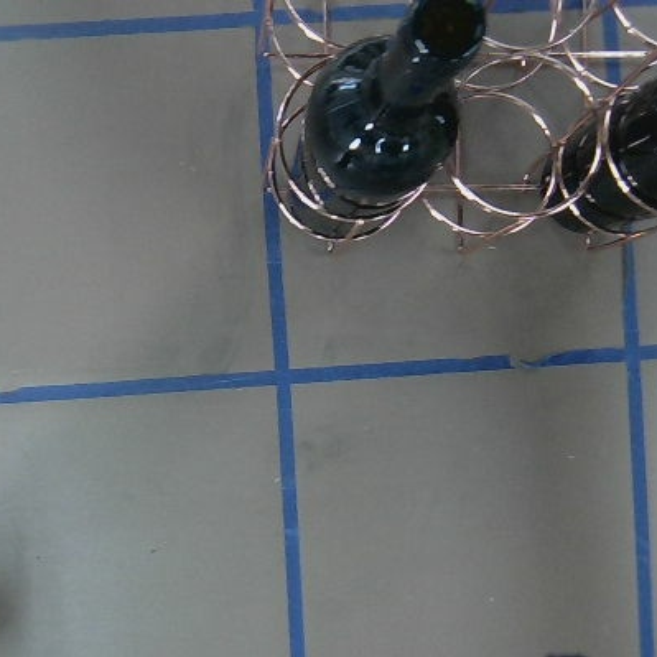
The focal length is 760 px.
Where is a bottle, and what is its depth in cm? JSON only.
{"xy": [379, 132], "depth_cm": 32.7}
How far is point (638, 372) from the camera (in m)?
0.514
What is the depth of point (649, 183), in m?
0.385
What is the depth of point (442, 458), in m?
0.510
